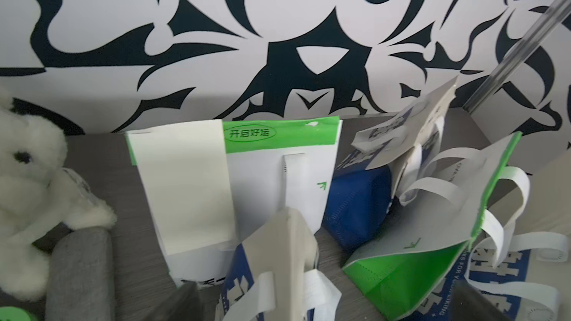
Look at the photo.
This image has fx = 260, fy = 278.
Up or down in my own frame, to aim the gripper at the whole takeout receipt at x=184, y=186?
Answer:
Shift down.
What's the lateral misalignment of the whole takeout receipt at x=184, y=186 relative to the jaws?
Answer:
About 128 millimetres to the left, I think.
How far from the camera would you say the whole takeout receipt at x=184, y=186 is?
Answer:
Around 241 millimetres.
